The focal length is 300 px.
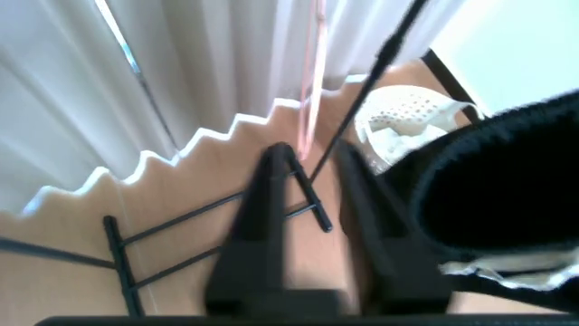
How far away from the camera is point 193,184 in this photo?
1261 mm

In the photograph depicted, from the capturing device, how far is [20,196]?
1.117 metres

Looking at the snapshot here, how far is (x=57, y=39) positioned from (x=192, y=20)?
1.053 feet

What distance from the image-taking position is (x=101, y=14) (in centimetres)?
65.6

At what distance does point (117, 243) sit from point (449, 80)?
1769 mm

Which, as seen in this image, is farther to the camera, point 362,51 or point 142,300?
point 362,51

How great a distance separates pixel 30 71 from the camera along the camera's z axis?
0.722m

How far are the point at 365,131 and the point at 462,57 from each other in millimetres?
869

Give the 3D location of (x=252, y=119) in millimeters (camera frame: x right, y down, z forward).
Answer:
(-154, -220, 1421)

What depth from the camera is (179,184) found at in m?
1.256

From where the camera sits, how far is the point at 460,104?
1120 millimetres

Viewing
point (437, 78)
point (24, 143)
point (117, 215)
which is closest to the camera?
point (24, 143)

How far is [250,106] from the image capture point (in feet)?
4.459

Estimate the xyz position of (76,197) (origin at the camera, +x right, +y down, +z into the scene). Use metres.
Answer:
(-0.840, 0.132, 1.187)

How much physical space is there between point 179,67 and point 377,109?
817 mm

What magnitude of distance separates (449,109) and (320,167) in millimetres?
575

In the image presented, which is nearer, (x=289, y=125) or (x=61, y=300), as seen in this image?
(x=61, y=300)

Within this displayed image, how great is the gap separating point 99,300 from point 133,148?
567mm

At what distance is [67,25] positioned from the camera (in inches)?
26.54

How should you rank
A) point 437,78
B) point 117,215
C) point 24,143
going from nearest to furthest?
point 24,143 < point 117,215 < point 437,78

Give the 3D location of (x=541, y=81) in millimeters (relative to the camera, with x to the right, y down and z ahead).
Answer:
(1068, -350, 1214)

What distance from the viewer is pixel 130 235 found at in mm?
1151

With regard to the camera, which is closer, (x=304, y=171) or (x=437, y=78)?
(x=304, y=171)
